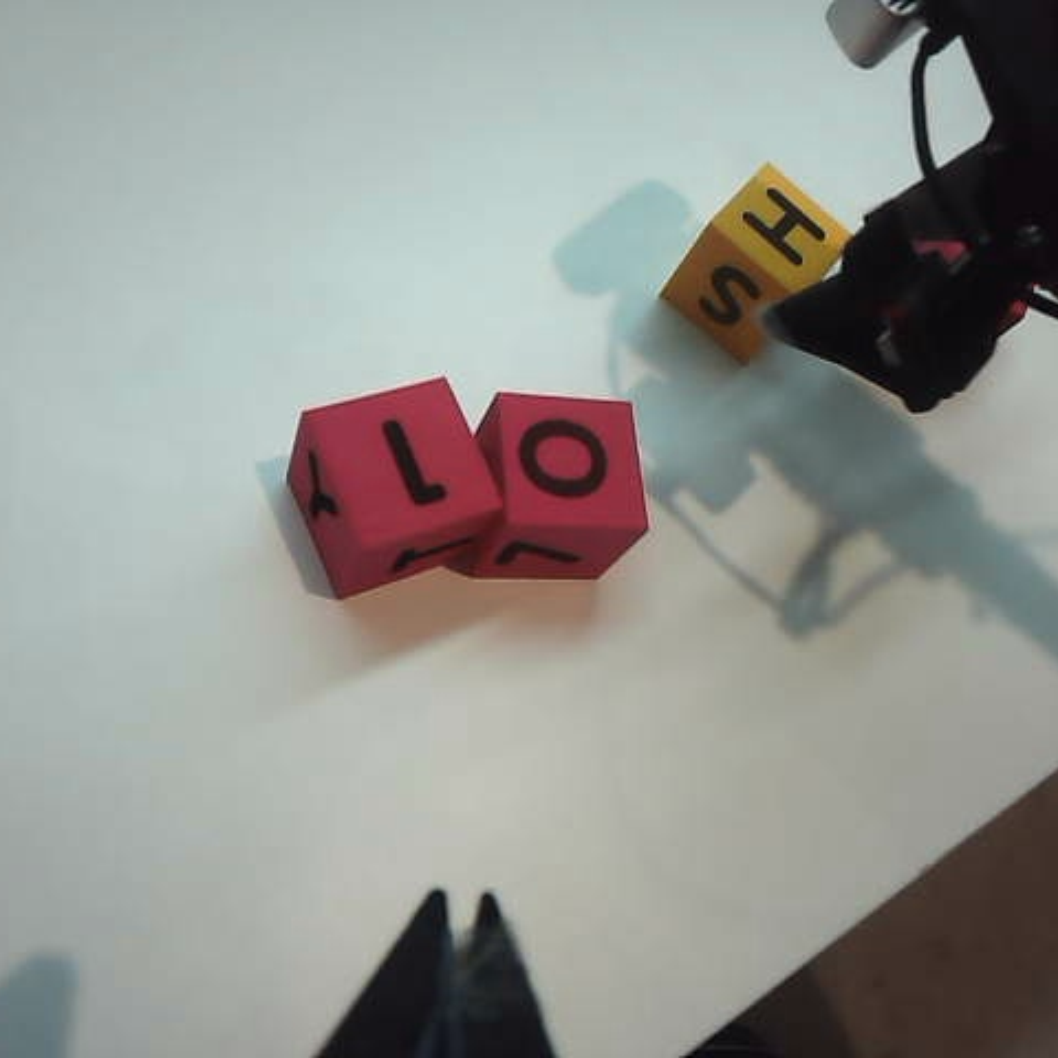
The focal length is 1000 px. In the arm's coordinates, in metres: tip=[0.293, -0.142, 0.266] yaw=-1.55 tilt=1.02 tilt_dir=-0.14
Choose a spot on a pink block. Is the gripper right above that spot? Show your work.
Pink block: at (389, 472)
Where the gripper would land: (313, 1023)
Offset right in the picture ≈ 0.000 m
Offset up in the picture ≈ 0.153 m
Picture right, in the arm's axes = (cos(yaw), sin(yaw)) = (cos(-1.55), sin(-1.55)) = (0.021, -1.000)
Picture up, in the arm's axes = (-sin(yaw), cos(yaw)) = (1.000, 0.021)
Move = offset right × picture right + offset up × picture up = 0.000 × (0.021, -1.000) + 0.153 × (1.000, 0.021) = (0.153, 0.003) m
Target = tip + move = (0.293, -0.142) + (0.153, 0.003) = (0.446, -0.139) m
Distance to move = √(0.153² + 0.003²) = 0.153 m
Lined up (within 0.02 m)? 0.153 ≥ 0.02, so no
